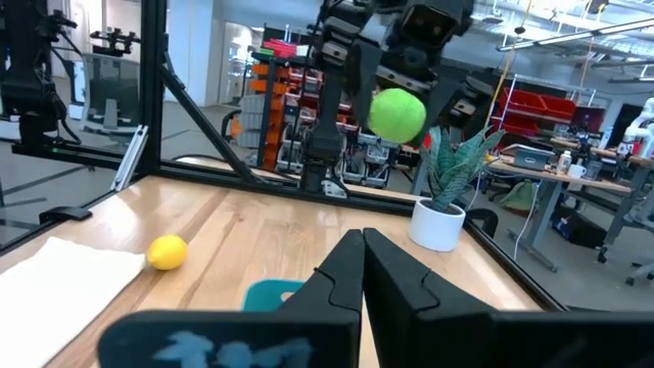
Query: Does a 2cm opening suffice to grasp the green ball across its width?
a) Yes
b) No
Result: b
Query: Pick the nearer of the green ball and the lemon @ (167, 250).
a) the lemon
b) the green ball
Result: b
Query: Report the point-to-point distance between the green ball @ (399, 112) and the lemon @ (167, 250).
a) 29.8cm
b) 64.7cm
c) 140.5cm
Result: a
